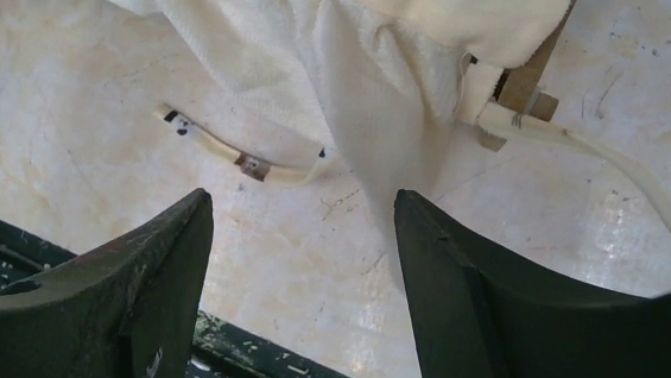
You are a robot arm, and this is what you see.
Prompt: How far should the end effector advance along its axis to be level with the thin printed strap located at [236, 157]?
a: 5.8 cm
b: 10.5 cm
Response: b

